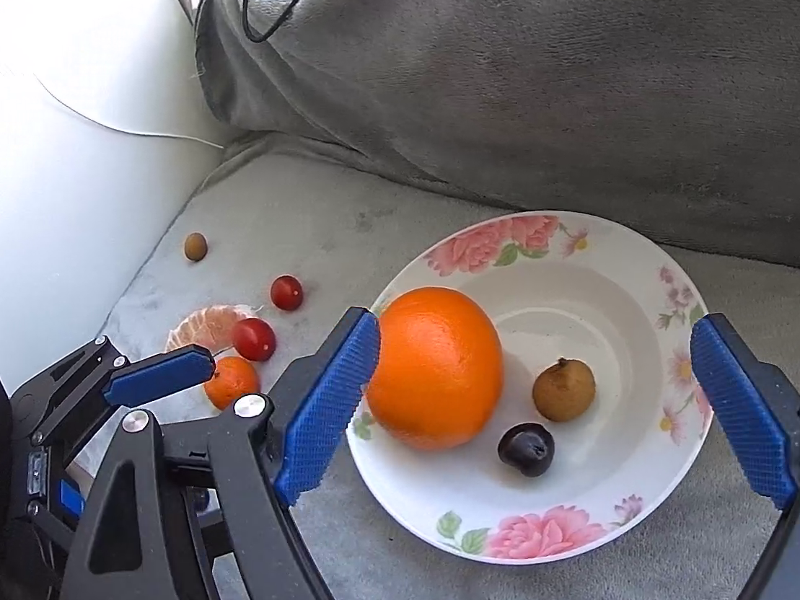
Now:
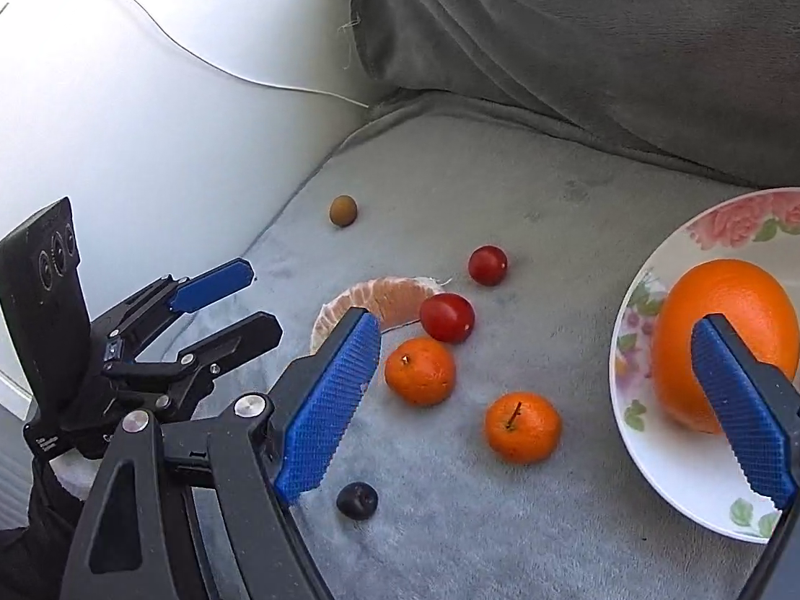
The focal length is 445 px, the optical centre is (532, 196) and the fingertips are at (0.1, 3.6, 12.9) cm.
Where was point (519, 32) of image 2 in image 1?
[310, 79]
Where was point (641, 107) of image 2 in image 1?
[412, 140]
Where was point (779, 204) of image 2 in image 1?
[518, 229]
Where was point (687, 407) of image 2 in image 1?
[392, 422]
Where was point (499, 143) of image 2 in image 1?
[314, 179]
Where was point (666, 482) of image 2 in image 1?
[385, 491]
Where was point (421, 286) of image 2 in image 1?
[237, 312]
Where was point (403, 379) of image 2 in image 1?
[213, 391]
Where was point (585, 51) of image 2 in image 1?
[355, 94]
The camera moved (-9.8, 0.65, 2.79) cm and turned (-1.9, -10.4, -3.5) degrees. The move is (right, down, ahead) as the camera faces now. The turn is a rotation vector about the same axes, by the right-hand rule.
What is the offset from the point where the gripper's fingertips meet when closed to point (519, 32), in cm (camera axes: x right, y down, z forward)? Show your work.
Same point in image 1: (310, 79)
Lens distortion: too large to triangulate
Depth ≈ 29.4 cm
Right of the camera ≈ -0.9 cm
Down from the camera ≈ -11.4 cm
Offset = (right, down, depth) - fingertips = (-0.9, -11.4, 29.4) - (0.1, 3.6, 12.9) = (-1.0, -15.0, 16.5) cm
Would closing now pinch that exact spot? no
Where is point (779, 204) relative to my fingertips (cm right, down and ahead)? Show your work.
Same point in image 1: (518, 229)
Lens distortion: too large to triangulate
Depth ≈ 21.6 cm
Right of the camera ≈ 13.5 cm
Down from the camera ≈ 0.4 cm
Offset = (right, down, depth) - fingertips = (13.5, 0.4, 21.6) - (0.1, 3.6, 12.9) = (13.4, -3.2, 8.7) cm
Would closing now pinch that exact spot? no
